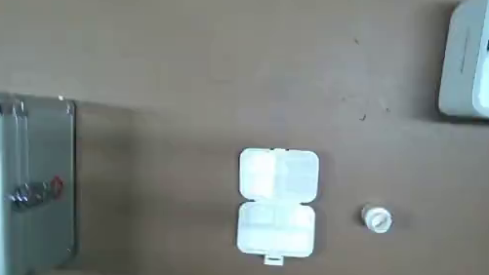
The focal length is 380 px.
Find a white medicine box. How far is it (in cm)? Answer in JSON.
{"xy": [278, 178], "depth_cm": 53.6}
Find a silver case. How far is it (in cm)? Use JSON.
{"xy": [7, 144], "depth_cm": 42.9}
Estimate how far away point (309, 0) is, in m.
0.504
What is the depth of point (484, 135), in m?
0.514
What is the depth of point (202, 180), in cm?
56.4
